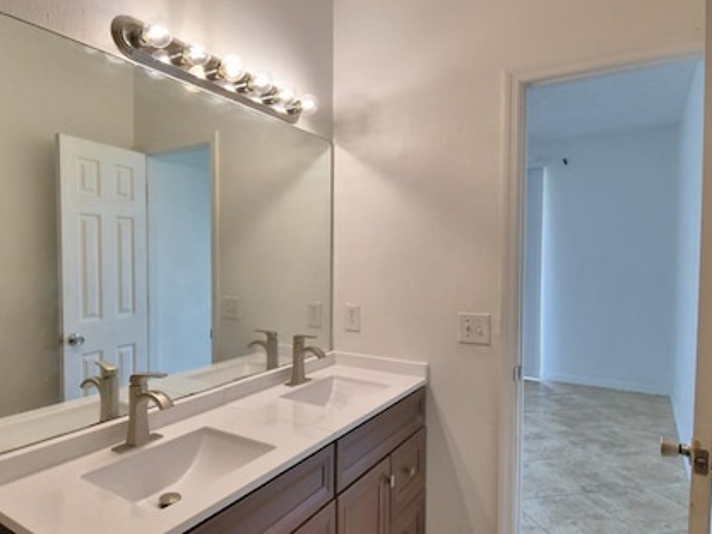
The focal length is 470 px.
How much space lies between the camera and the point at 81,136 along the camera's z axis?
47.9 inches

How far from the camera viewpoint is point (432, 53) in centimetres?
200

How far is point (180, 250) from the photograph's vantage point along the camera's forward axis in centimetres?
156

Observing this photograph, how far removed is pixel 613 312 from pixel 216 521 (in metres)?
4.81

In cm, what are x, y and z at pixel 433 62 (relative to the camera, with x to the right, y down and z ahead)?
(31, -85, 200)

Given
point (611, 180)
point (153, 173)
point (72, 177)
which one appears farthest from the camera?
point (611, 180)

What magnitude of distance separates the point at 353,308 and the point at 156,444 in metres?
1.12

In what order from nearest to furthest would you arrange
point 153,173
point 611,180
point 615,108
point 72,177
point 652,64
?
point 72,177 → point 153,173 → point 652,64 → point 615,108 → point 611,180

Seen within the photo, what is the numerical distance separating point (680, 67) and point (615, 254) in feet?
6.71

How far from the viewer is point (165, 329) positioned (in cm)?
148

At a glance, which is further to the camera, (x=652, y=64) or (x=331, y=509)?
(x=652, y=64)

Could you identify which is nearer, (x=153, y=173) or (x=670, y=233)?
(x=153, y=173)

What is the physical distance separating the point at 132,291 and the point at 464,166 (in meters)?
1.34

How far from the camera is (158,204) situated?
57.8 inches

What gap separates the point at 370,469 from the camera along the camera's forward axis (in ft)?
5.20

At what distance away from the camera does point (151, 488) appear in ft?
3.90

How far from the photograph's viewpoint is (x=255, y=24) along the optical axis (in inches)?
70.5

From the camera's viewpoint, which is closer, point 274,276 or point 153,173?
point 153,173

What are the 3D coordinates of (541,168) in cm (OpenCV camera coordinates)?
(192, -104, 519)

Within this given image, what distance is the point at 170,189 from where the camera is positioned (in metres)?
1.51

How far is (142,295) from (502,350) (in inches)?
52.4

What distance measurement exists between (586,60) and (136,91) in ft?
5.04

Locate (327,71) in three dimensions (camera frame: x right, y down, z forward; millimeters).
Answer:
(-145, -920, 2189)
